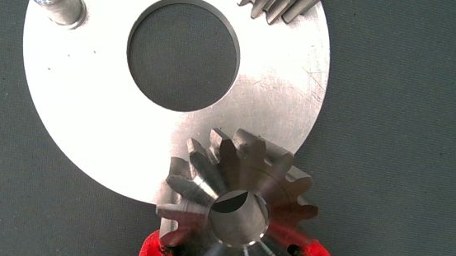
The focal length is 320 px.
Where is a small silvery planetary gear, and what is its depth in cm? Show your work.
Location: (235, 239)
Opposite edges: (162, 188), (305, 235)
Size in pixels = √((305 − 162)² + (235 − 188)²) = 151 px
Real size ≈ 4.0 cm
Distance = focal length × real size / size in pixels = 320 × 4.0 / 151 = 8.5 cm
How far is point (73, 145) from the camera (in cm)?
13.8
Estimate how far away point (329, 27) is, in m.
0.153
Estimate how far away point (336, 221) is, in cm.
16.2
